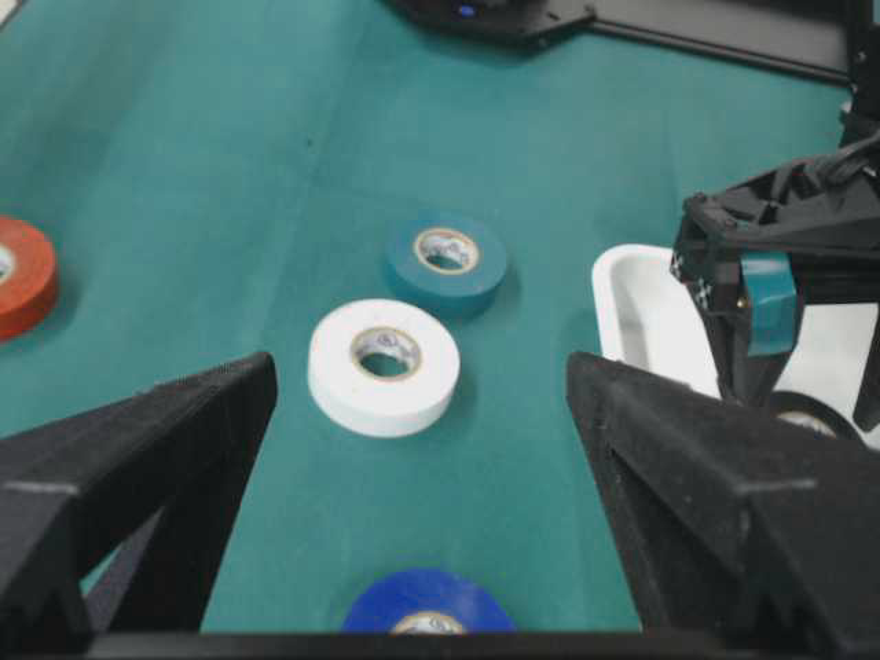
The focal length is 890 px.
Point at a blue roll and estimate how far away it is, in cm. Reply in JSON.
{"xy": [428, 605], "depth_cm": 36.2}
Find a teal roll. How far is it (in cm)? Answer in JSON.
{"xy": [446, 260], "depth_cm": 50.8}
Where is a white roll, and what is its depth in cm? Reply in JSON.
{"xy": [384, 366], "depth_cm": 45.4}
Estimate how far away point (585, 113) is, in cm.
64.0
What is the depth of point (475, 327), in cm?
48.7
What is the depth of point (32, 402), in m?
0.409
